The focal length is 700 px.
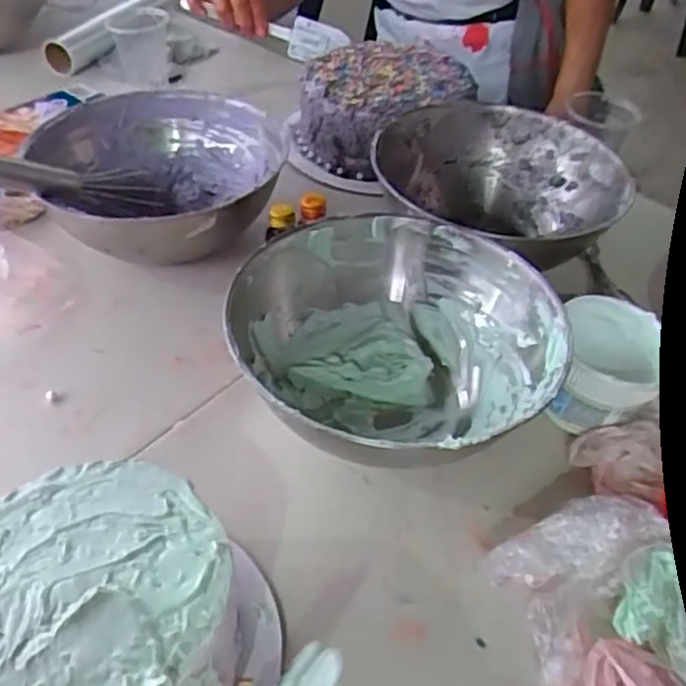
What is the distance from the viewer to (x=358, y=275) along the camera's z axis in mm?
608

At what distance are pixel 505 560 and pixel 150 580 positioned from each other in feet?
0.72

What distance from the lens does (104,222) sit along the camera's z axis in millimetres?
565

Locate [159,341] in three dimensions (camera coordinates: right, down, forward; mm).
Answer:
(-158, -1, 607)

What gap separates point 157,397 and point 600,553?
0.34 meters

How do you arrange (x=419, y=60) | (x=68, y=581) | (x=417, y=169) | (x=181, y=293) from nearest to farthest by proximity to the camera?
(x=68, y=581)
(x=181, y=293)
(x=417, y=169)
(x=419, y=60)

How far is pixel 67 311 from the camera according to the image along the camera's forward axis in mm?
629

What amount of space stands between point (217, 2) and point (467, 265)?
1.789 feet

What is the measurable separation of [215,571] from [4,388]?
0.956 ft

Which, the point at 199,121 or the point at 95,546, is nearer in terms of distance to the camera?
the point at 95,546

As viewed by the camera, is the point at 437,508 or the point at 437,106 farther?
the point at 437,106

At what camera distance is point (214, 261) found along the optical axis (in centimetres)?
67.9

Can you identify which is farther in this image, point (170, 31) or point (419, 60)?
point (170, 31)

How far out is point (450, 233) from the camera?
0.59 meters

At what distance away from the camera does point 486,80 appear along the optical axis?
44.01 inches

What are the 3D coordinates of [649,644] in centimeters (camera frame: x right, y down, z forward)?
(18.2, 17.9, 41.9)

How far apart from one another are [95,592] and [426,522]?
0.23 metres

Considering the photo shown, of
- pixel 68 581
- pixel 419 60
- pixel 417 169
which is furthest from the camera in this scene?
pixel 419 60

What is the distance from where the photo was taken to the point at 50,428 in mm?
531

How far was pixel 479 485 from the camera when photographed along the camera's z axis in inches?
20.51

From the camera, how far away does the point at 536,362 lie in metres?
0.53

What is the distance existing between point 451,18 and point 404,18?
104 millimetres

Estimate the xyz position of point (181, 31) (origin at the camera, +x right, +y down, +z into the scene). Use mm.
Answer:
(-247, -475, 1077)
